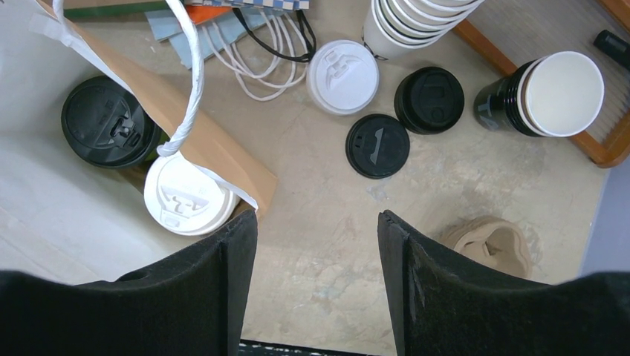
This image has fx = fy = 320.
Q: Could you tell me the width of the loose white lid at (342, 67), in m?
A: ~0.088 m
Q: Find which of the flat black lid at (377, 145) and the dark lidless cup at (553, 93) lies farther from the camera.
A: The flat black lid
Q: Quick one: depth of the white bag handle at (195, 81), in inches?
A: ~4.0 in
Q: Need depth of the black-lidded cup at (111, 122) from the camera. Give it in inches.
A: ~11.8 in
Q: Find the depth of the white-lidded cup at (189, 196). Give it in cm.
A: ~31.2 cm
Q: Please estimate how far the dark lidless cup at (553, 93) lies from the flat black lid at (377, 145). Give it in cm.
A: ~20.3 cm
